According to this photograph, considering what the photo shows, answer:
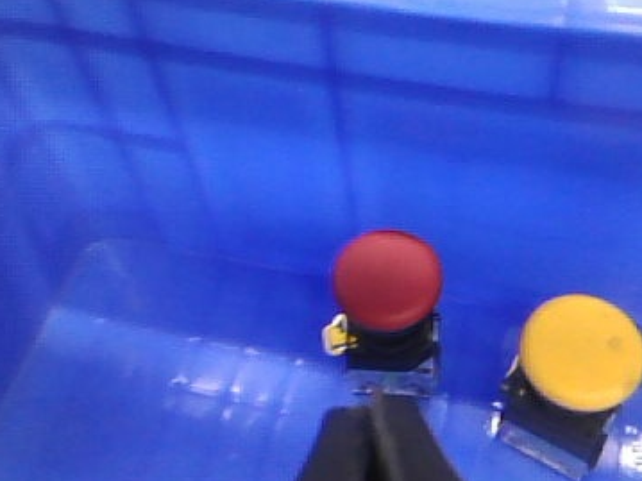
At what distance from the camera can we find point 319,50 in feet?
0.87

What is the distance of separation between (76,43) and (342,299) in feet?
0.40

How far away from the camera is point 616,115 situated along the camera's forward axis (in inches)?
9.90

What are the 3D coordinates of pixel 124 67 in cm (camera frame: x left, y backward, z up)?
(6.6, -29.8, 5.8)

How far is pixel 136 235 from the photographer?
1.279 feet

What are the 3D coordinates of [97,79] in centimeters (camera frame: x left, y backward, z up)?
(7.7, -30.8, 5.6)

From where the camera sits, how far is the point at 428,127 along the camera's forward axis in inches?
11.01

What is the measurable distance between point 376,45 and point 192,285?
0.16 m

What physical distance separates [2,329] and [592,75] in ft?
0.80

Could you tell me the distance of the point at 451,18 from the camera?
0.784 feet

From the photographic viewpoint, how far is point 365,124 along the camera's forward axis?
287mm

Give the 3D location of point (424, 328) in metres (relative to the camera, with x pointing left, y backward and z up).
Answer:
(-0.037, -0.309, -0.031)

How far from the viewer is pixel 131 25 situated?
0.28 m

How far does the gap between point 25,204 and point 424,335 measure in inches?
6.47

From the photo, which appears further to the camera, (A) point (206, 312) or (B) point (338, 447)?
(A) point (206, 312)

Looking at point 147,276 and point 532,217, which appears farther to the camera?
point 147,276

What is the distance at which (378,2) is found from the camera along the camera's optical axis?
0.799 feet

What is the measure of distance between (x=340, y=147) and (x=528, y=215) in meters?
0.07

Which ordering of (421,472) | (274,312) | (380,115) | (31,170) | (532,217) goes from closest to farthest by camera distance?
1. (421,472)
2. (380,115)
3. (532,217)
4. (31,170)
5. (274,312)

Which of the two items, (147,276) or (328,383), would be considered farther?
(147,276)

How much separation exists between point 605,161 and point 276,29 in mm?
109

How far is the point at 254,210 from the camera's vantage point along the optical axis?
34.9 centimetres

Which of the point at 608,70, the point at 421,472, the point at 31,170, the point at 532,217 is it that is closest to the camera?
the point at 421,472
